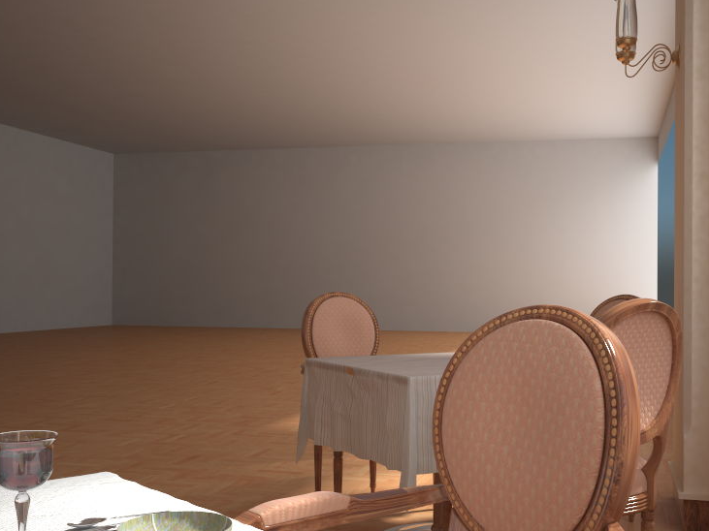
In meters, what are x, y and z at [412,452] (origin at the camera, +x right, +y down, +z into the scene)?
(0.18, 0.58, 2.63)

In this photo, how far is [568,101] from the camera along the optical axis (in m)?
13.9

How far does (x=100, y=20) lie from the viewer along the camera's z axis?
10178 mm

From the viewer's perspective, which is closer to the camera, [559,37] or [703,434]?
[703,434]

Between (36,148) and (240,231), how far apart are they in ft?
14.8

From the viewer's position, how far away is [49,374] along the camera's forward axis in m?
9.25

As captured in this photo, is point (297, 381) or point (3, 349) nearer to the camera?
point (297, 381)

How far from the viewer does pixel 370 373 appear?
2870 mm

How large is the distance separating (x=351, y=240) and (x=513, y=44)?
864cm

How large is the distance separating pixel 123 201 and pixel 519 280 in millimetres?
9377

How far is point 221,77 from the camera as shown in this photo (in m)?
12.8

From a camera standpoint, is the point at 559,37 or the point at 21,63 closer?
the point at 559,37

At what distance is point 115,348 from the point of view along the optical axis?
13.0 m

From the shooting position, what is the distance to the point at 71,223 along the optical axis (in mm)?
18979

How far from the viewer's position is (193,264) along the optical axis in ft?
65.2

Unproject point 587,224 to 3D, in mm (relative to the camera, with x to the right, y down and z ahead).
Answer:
(4753, -843, 17324)

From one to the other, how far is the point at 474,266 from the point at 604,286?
270 cm

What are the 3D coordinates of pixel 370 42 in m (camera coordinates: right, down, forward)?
(0.21, -2.79, 10.77)

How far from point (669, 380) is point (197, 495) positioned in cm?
232

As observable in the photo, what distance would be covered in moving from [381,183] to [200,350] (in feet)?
23.7

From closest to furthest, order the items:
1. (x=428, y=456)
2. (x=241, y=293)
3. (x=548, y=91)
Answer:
(x=428, y=456) < (x=548, y=91) < (x=241, y=293)

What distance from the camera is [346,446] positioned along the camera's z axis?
3026mm

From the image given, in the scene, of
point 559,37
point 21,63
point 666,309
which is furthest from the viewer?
point 21,63
